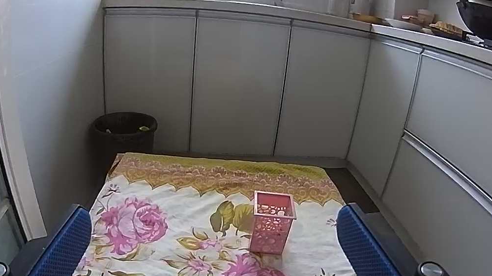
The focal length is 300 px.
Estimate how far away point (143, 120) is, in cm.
125.8
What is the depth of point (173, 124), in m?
1.373
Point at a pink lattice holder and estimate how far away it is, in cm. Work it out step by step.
Pixel: (279, 218)
Opposite edges: (253, 221), (291, 225)
Apparent size = √((291 − 253)² + (225 − 221)²) = 38 px
Actual size ≈ 6.9 cm
Depth = focal length × actual size / apparent size = 300 × 6.9 / 38 = 54.5 cm
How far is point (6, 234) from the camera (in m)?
0.392
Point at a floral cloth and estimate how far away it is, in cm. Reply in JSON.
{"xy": [167, 273], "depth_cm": 48.8}
